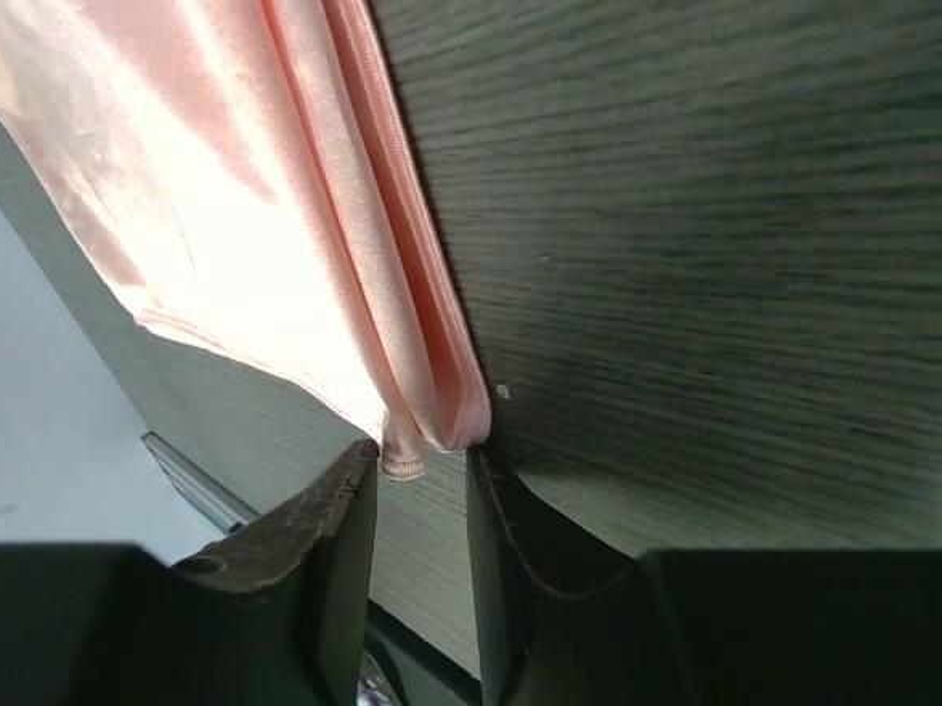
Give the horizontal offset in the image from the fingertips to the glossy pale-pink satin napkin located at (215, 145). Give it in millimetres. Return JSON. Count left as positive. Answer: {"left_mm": 47}
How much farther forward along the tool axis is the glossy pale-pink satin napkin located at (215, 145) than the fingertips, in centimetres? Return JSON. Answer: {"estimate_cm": 5.2}
